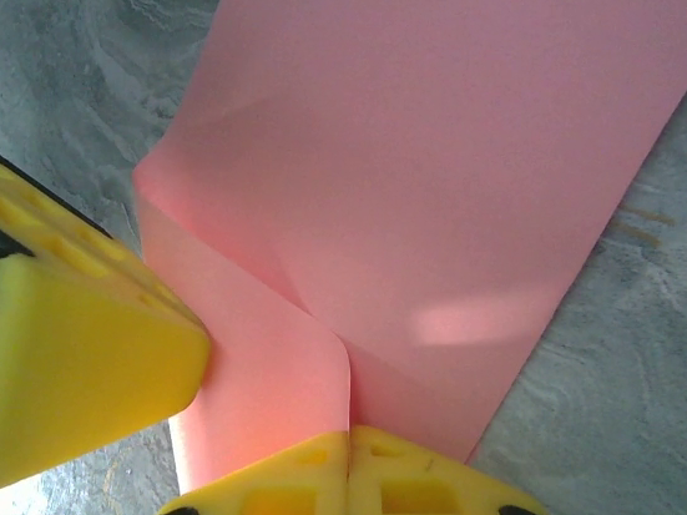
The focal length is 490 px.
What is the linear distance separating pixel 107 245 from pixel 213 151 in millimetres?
33

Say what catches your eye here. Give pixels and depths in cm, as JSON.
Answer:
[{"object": "flat sheet", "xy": [466, 157], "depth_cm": 8.8}]

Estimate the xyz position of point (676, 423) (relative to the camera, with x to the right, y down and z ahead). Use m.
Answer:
(0.050, 0.025, 0.072)

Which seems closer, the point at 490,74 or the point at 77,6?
the point at 490,74

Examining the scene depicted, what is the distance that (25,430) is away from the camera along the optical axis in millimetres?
66

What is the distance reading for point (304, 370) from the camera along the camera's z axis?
0.324 feet

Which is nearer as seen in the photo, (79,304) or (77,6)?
(79,304)

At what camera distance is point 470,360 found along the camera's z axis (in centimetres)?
8.6

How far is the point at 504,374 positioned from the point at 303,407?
4.0cm

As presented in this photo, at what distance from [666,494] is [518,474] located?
0.070ft

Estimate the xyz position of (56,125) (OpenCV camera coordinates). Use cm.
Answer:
(-8.6, -3.9, 14.5)

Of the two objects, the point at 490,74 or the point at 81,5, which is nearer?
the point at 490,74

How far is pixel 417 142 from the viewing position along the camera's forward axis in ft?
0.303

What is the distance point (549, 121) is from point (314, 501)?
7.1 centimetres

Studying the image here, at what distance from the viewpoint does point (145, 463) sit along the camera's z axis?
0.401ft

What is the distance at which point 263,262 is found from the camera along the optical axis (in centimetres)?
10.7

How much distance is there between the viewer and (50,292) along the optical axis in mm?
64

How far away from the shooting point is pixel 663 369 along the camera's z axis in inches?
2.88
